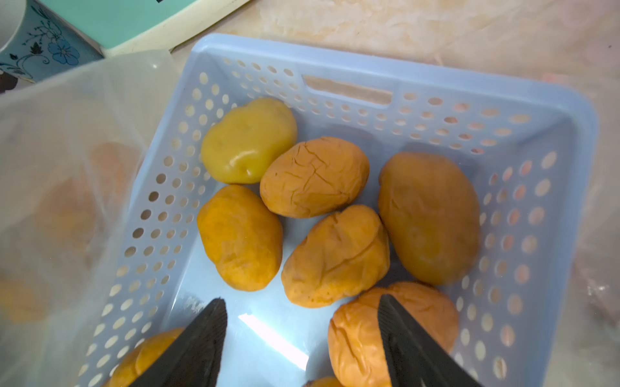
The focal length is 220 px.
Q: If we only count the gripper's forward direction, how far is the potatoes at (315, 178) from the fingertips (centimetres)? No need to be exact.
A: about 8 cm
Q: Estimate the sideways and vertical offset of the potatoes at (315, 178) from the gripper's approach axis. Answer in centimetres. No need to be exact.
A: right by 1 cm; up by 2 cm
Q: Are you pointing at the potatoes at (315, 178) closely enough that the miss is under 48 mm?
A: yes
